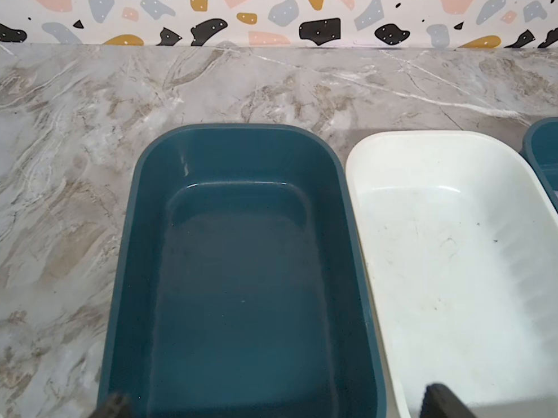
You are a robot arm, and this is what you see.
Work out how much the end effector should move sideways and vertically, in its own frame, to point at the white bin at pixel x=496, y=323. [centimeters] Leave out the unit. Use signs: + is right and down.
18.6, 14.1

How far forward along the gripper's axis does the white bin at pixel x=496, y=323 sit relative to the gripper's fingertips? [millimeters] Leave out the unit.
171

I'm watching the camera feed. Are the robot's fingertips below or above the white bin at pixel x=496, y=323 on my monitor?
below

